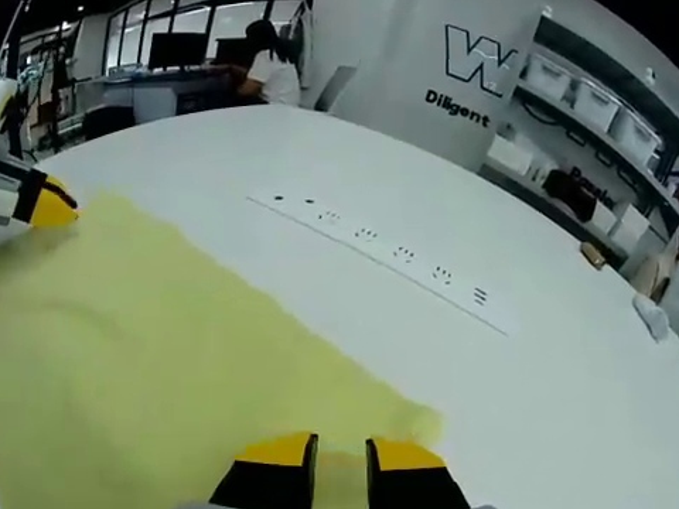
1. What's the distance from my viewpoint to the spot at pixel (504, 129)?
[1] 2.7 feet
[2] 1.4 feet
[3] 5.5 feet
[3] 5.5 feet
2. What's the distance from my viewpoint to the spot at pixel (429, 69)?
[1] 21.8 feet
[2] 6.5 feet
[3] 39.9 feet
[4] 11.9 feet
[2] 6.5 feet
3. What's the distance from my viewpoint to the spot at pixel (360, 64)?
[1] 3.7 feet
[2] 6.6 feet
[2] 6.6 feet
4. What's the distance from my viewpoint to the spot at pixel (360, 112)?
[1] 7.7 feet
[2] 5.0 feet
[1] 7.7 feet
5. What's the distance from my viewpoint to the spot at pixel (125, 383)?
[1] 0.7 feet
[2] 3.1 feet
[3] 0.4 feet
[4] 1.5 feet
[3] 0.4 feet
